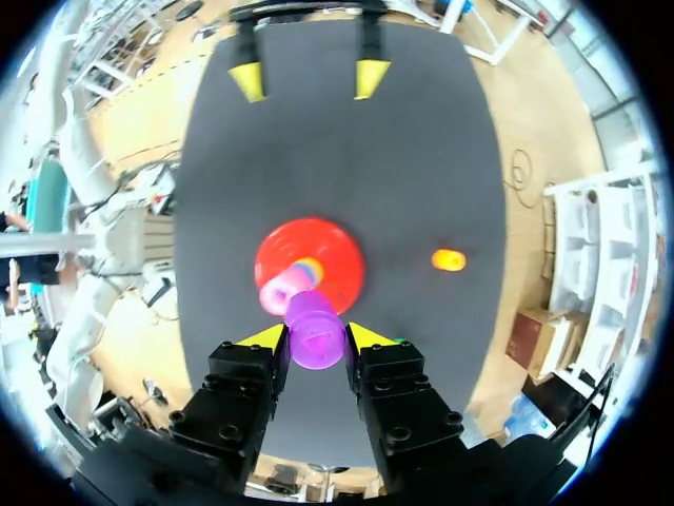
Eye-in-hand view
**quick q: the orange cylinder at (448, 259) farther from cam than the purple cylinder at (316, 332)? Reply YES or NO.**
YES

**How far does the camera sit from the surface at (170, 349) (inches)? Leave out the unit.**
52.9

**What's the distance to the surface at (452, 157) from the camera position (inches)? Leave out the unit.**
12.8

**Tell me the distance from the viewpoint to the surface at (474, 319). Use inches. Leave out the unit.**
13.1

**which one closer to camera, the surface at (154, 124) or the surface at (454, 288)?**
surface at (454, 288)

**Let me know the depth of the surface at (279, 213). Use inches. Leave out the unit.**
14.3

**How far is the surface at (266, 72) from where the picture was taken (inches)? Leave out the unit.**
13.8

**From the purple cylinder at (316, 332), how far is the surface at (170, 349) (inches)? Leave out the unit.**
75.9

